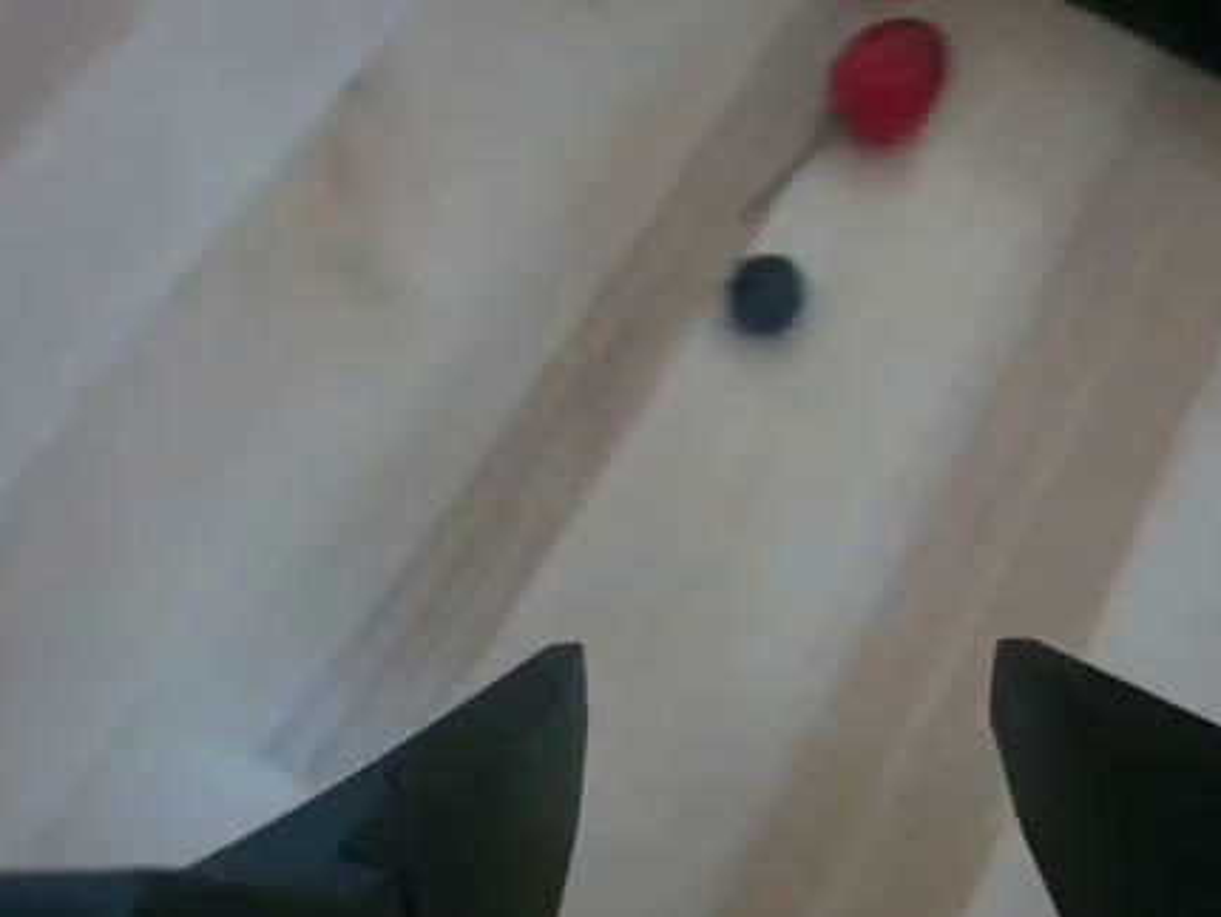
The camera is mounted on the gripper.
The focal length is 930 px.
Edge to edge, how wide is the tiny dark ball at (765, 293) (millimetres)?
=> Roughly 15 mm.
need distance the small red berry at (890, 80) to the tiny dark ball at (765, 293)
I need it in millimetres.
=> Roughly 48 mm.
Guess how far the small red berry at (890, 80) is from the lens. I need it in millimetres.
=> Roughly 175 mm.
